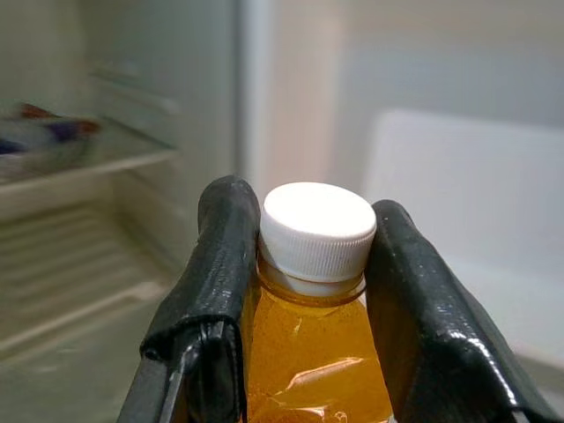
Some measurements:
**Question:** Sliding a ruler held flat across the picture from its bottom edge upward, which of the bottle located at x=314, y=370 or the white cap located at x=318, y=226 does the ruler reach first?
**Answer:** the bottle

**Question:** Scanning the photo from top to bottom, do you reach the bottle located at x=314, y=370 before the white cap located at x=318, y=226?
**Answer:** no

